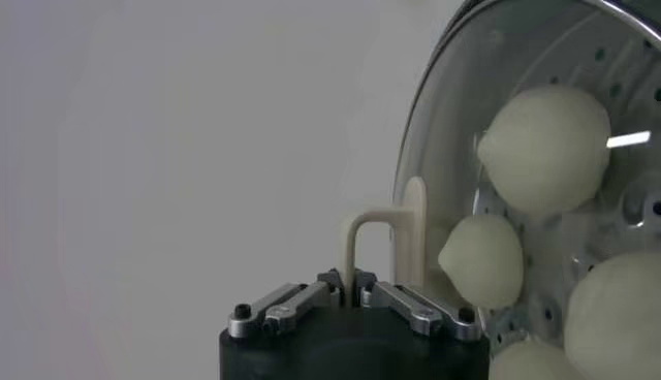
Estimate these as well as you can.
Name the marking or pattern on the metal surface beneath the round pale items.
Scattered round holes
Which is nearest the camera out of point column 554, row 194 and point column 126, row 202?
Point column 554, row 194, I think.
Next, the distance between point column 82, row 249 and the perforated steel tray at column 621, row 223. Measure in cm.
My estimate is 64.2 centimeters.
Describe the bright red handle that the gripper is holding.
The piece in the gripper is not red; it is off-white or cream.
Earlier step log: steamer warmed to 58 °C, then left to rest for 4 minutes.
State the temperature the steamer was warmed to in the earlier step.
58 °C
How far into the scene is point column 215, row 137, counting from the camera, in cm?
Looks like 52.3 centimeters.
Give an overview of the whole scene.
A black and silver gripper holds a curved, cream-coloured piece beside a round container with a clear side or cover. Several smooth, pale, rounded items sit on a perforated metal surface inside it. The rest of the view is a plain light grey surface.
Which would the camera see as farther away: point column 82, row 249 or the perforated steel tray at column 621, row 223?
That's point column 82, row 249.
